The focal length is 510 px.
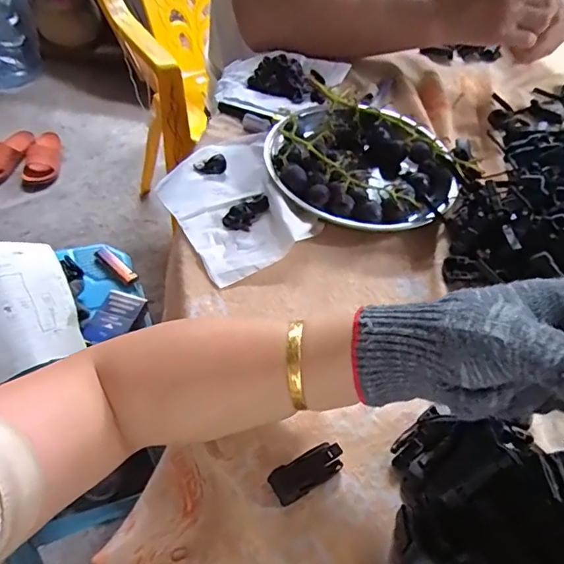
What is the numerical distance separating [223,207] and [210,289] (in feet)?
0.312

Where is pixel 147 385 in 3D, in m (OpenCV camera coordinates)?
(-0.080, 0.062, 0.305)

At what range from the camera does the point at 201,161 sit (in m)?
0.510

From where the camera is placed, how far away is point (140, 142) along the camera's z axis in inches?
73.19

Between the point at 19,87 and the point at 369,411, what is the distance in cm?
219.7

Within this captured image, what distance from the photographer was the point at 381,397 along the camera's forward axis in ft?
0.952

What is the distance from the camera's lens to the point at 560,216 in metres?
0.422

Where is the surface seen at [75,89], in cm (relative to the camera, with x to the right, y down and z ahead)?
(-84.5, -78.6, 208.6)

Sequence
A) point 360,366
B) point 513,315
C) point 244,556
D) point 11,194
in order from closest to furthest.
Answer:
1. point 513,315
2. point 360,366
3. point 244,556
4. point 11,194

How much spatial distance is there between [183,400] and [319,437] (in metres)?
0.096

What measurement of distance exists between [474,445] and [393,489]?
0.201 feet

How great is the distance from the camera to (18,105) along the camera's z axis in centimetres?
203.0

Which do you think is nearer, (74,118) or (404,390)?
(404,390)

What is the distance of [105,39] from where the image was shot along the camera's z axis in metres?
2.244

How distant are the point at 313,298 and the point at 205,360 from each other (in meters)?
0.143

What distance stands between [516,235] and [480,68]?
393 millimetres

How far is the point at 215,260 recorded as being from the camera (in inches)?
16.97

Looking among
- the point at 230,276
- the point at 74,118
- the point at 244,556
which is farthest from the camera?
the point at 74,118

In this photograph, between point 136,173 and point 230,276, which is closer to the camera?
point 230,276

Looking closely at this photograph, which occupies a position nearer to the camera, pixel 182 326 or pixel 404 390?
pixel 404 390

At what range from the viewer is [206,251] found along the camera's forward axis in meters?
0.437

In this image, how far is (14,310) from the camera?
642mm

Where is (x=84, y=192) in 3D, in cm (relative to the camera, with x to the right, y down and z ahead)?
(-67.2, -30.5, 173.0)
